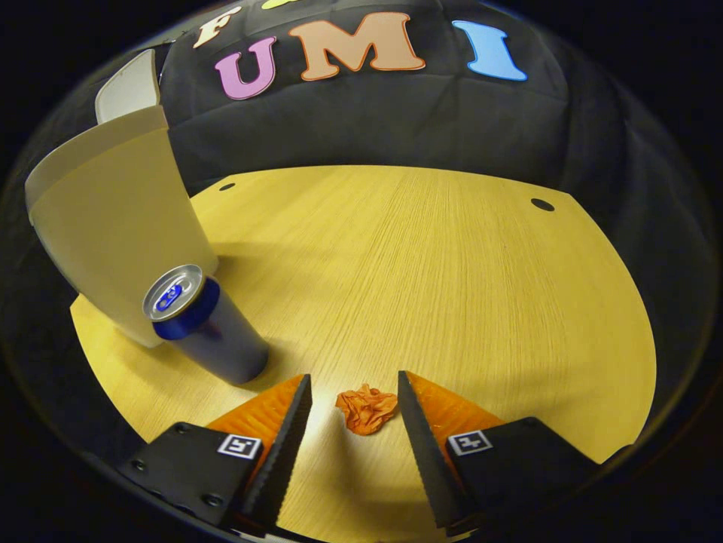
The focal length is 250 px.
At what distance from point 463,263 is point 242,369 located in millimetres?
248

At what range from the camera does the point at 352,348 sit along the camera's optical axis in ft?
0.624

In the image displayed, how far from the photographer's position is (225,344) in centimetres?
13.4

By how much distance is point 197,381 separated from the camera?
0.165 metres

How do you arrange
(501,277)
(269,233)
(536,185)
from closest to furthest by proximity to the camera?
(501,277), (269,233), (536,185)

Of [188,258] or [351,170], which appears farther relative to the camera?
[351,170]

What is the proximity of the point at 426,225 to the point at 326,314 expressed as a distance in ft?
0.667

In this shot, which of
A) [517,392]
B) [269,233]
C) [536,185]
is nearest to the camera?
[517,392]

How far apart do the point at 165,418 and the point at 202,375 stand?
0.069m

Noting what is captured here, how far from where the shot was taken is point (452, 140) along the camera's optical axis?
0.541m

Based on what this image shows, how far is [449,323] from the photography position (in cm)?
20.1

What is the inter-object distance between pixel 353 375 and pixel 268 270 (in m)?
0.180

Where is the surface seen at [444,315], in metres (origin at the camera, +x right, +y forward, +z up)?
(0.075, 0.208, -0.042)

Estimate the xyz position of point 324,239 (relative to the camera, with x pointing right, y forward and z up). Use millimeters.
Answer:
(-48, 326, 49)

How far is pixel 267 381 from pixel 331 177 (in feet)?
1.715

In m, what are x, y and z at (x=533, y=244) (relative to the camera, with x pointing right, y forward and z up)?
(0.243, 0.287, 0.050)

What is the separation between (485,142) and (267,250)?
1.999 ft

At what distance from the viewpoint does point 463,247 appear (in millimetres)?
288

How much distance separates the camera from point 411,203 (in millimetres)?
398

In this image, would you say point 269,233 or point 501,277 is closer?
point 501,277

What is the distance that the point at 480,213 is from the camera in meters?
0.361

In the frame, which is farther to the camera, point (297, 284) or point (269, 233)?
point (269, 233)

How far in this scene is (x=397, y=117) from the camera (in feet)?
1.779
